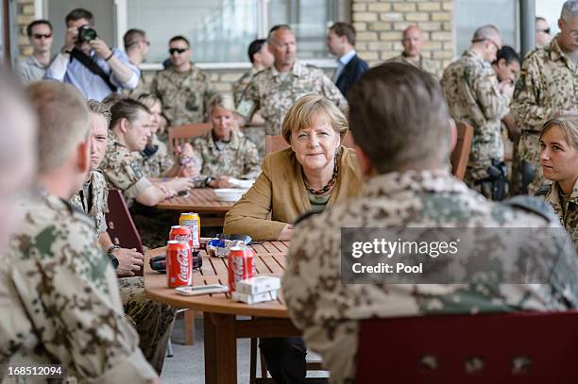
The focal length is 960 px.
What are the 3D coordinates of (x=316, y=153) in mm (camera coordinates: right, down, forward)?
(104, -145, 3582)

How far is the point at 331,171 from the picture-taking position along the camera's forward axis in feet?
12.1

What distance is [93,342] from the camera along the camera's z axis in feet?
6.01

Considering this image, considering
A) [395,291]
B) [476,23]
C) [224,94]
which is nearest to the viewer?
[395,291]

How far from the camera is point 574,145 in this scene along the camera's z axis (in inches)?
140

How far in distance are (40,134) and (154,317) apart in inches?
70.0

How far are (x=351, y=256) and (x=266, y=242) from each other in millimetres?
1774

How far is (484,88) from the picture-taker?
299 inches

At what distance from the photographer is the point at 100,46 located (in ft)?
22.1

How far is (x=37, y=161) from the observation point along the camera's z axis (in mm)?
1898

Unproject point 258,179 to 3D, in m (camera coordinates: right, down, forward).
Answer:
(-0.12, -0.05, 3.75)

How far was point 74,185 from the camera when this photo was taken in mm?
1977

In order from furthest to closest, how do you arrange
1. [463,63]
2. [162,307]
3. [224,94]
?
[463,63] → [224,94] → [162,307]

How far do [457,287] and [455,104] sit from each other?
6.20 metres

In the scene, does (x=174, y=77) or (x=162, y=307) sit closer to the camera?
(x=162, y=307)

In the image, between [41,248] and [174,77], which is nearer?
[41,248]

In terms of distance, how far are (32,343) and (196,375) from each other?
255 cm

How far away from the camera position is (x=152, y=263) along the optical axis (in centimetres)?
296

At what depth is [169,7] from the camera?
11164 mm

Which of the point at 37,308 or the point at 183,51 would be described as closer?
the point at 37,308

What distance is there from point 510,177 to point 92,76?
385 centimetres

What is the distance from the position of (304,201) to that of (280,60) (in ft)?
12.7

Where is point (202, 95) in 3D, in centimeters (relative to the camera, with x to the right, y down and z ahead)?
(-80, -90, 894)
